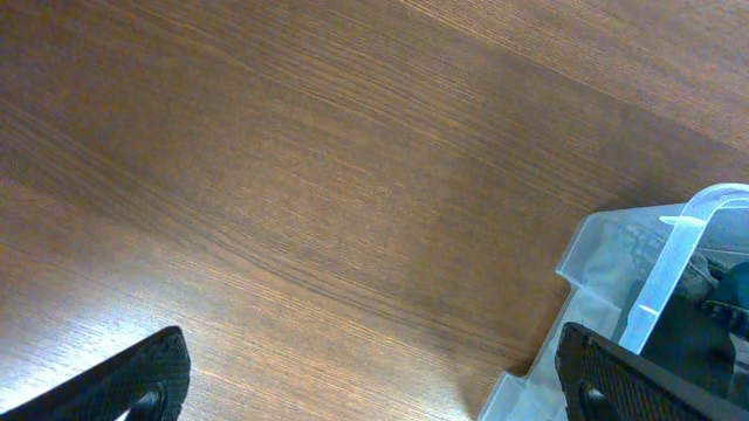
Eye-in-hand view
Is the container seen at [636, 247] still farther away than 2.7 in along the line the tool tip is pointing? Yes or no? yes
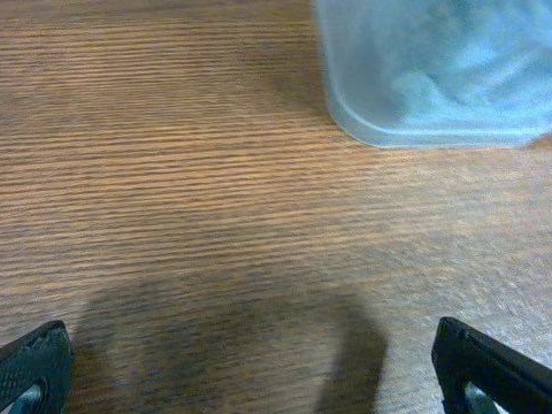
Is the container seen at [454, 73] still farther away than 2.4 in along the line the tool tip is pointing? Yes or no? no
